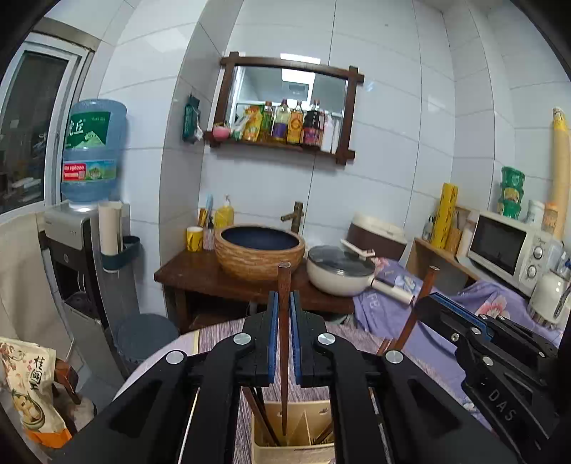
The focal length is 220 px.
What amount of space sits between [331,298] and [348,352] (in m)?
0.771

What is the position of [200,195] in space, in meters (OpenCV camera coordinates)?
(-0.466, -0.245, 1.123)

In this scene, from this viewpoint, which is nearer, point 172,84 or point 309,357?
point 309,357

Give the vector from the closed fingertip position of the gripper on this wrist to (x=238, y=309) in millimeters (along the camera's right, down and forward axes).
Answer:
(-233, 314, 908)

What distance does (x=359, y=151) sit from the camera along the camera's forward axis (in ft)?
3.438

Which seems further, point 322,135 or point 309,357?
point 322,135

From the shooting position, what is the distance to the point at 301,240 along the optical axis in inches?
38.26

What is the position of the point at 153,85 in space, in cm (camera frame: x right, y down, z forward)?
(-52.6, -61.6, 59.1)

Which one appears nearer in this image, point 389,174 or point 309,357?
point 309,357

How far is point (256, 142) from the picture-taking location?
37.70 inches

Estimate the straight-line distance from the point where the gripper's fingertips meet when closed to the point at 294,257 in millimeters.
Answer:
701

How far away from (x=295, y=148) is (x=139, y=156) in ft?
2.268

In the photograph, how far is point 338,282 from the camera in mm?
763

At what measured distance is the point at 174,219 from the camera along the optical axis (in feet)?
2.915

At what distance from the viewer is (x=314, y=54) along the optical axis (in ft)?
2.889

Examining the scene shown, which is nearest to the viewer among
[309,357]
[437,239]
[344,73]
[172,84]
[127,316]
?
[309,357]

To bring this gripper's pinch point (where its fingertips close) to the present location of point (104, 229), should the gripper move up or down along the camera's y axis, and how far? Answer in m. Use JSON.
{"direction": "up", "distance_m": 0.070}

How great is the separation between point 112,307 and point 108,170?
54.1cm

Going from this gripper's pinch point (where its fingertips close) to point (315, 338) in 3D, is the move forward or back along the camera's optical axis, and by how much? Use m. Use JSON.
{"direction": "back", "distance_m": 0.050}

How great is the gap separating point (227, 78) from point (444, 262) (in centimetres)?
159.0

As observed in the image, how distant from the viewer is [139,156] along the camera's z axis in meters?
0.679

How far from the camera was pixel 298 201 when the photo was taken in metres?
1.131

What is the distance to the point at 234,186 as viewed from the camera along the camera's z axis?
111.0 cm

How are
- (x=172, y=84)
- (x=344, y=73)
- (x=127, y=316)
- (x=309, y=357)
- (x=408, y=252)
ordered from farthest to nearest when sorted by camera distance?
1. (x=408, y=252)
2. (x=344, y=73)
3. (x=127, y=316)
4. (x=172, y=84)
5. (x=309, y=357)

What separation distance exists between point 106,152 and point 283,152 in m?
0.829

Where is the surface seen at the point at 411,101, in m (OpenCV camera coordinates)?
(0.739, -0.811, 0.938)

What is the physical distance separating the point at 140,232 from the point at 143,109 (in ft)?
1.689
